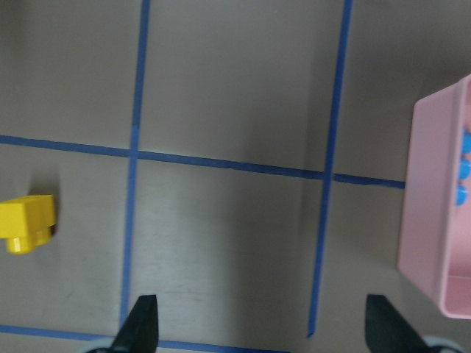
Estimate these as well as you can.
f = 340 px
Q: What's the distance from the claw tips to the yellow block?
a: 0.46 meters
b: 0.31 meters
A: b
